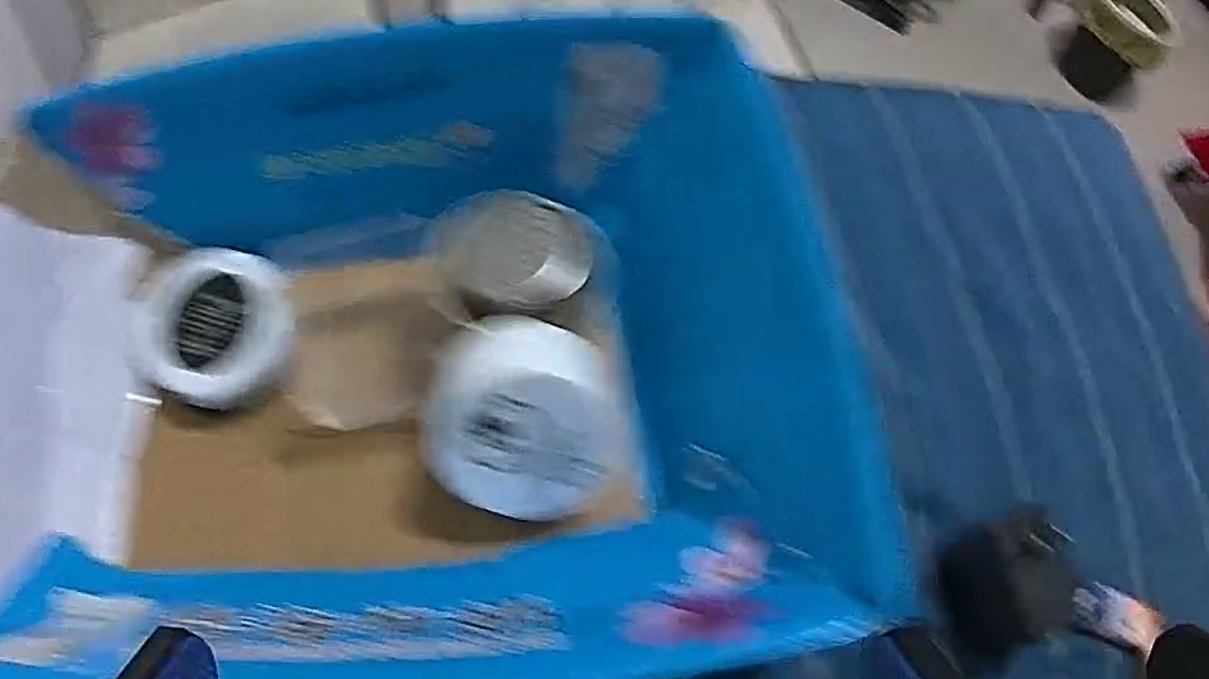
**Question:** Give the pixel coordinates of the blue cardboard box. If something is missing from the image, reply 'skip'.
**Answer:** <787, 325>

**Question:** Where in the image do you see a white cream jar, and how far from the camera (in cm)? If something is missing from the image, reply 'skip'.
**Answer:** <524, 434>, 28.4cm

